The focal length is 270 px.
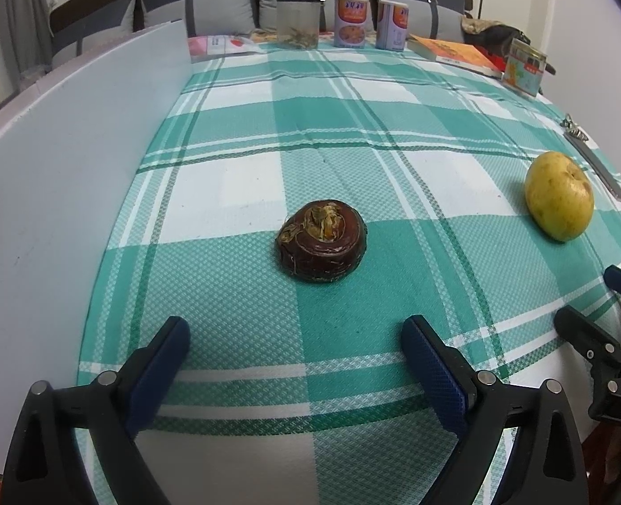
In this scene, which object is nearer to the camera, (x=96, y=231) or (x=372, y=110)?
(x=96, y=231)

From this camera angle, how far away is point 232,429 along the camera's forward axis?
0.09m

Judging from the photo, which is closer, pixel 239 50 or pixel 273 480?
pixel 273 480

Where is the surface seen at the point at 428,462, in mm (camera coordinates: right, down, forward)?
(49, 84, 78)

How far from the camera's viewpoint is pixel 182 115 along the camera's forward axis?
23.7 cm

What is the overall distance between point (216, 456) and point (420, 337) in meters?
0.09

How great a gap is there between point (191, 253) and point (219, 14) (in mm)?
1306

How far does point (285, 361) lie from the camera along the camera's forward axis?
10.5 cm

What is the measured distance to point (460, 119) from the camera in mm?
250

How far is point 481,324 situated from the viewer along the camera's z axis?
0.373 ft

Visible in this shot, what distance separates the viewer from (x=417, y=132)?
0.719 ft

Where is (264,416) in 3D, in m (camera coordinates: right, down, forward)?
(-0.017, 0.063, 0.091)

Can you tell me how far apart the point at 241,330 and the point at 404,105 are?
0.27m

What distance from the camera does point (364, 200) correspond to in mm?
161

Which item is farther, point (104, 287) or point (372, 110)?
point (372, 110)

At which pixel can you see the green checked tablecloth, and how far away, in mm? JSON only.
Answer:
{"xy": [340, 128], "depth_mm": 213}

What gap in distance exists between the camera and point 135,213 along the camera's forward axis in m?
0.15

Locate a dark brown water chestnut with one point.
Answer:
(322,240)

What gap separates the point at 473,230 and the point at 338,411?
0.13 metres
